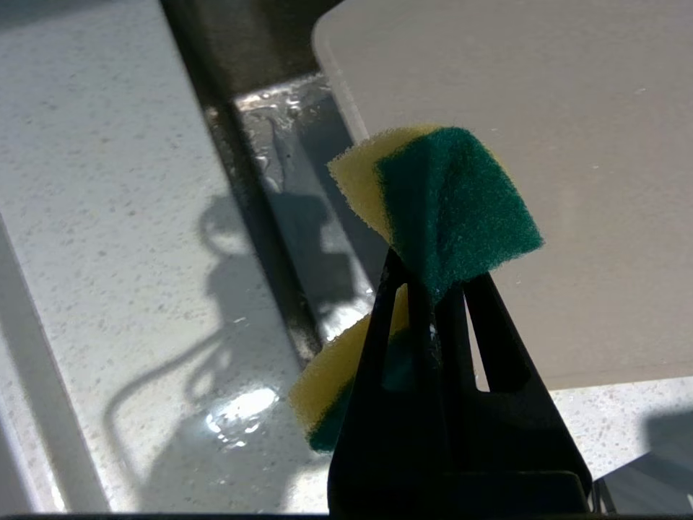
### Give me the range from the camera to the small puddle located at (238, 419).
approx. 0.351 m

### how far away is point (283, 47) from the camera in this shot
approx. 0.528 m

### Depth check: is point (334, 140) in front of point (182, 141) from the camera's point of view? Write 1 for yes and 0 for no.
0

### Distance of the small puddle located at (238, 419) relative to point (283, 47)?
approx. 0.396 m

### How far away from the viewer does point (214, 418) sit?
approx. 0.350 m

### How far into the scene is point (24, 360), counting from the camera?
approx. 0.320 m

